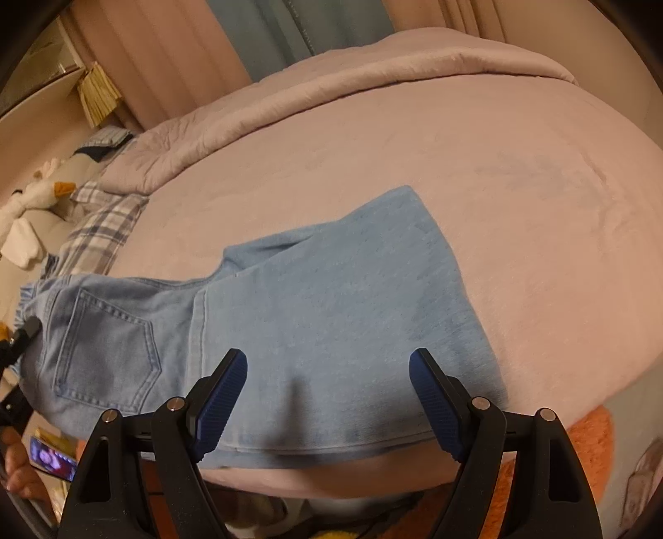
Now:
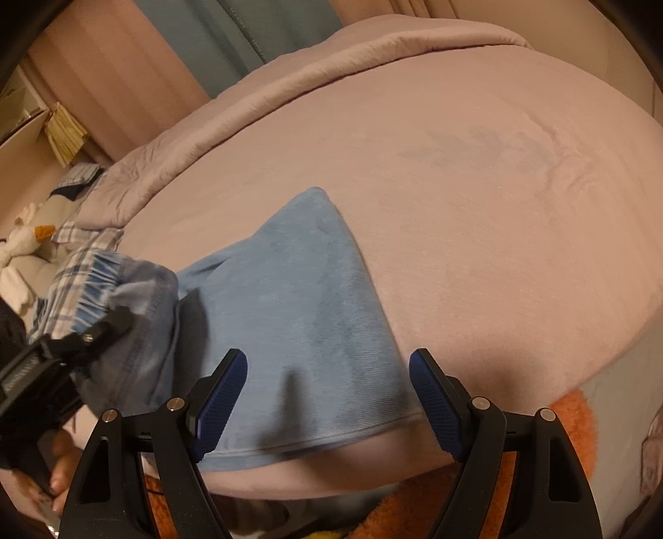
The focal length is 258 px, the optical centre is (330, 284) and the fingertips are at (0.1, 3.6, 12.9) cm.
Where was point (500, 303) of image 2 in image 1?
[568, 317]
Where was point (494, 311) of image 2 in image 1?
[563, 323]
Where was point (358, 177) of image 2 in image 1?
[435, 184]
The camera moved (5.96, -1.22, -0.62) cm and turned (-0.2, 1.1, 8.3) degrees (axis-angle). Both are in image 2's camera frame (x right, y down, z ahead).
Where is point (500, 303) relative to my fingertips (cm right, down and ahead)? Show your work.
Match in image 1: (568, 317)
Lens distortion: too large to triangulate
Depth ≈ 12.5 cm
Right of the camera ≈ 9.8 cm
Down from the camera ≈ 1.1 cm
Offset = (right, down, depth) − fingertips = (9.8, 1.1, 12.5) − (0.1, 3.6, 12.9) = (9.7, -2.5, -0.4) cm
Would the fingertips close on that exact spot? no
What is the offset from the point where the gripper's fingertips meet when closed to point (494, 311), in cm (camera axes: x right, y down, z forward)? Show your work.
Match in image 1: (563, 323)
Lens distortion: too large to triangulate
Depth ≈ 12.5 cm
Right of the camera ≈ 9.3 cm
Down from the camera ≈ 1.5 cm
Offset = (right, down, depth) − fingertips = (9.3, 1.5, 12.5) − (0.1, 3.6, 12.9) = (9.2, -2.1, -0.4) cm
Would the fingertips close on that exact spot? no
